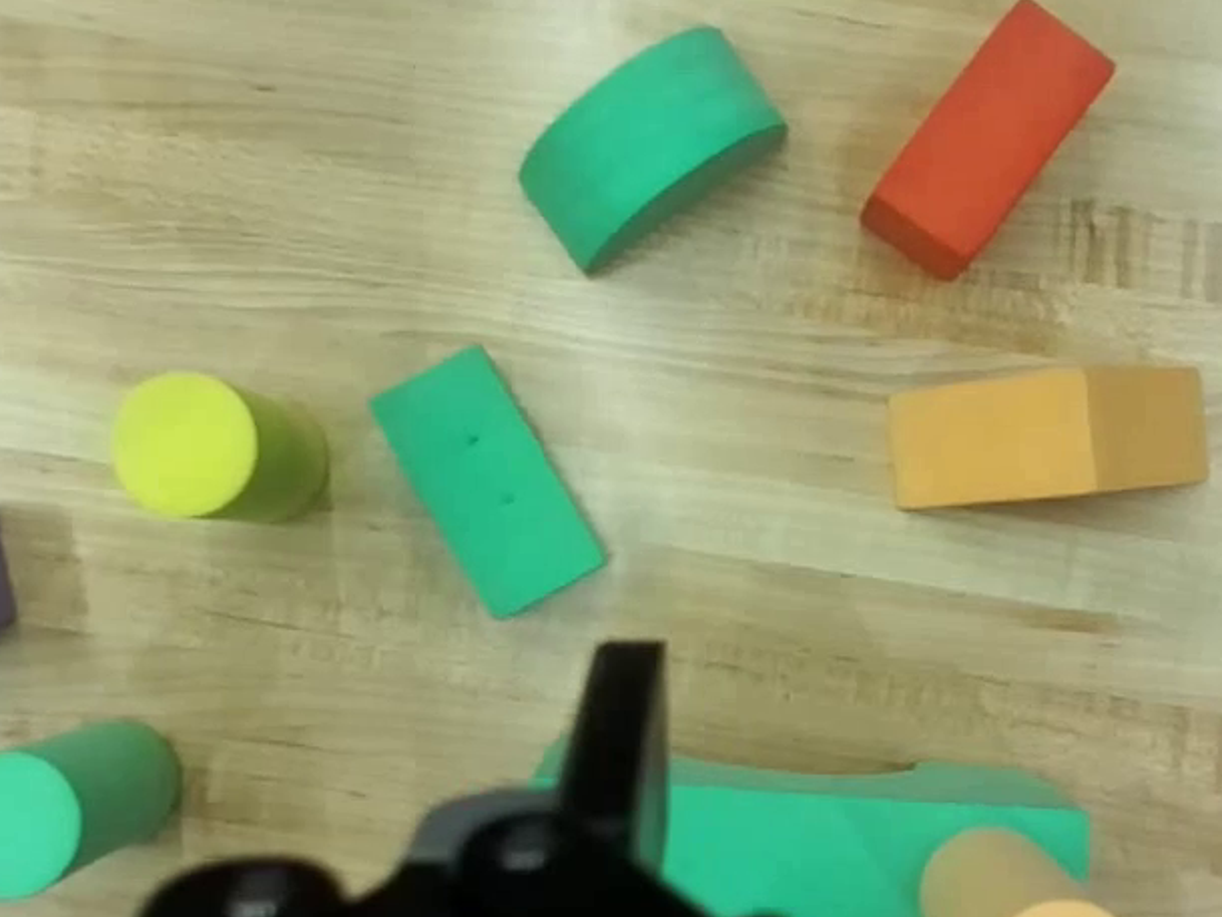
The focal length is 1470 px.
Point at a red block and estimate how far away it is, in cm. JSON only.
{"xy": [990, 139], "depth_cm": 43.2}
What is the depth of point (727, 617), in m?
0.47
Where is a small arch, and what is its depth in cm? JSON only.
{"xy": [653, 141], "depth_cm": 42.3}
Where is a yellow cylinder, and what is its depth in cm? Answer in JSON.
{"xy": [209, 448], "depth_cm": 38.5}
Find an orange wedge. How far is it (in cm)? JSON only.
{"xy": [1042, 438], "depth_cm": 43.3}
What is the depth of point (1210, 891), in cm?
47.9
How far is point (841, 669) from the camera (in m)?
0.47
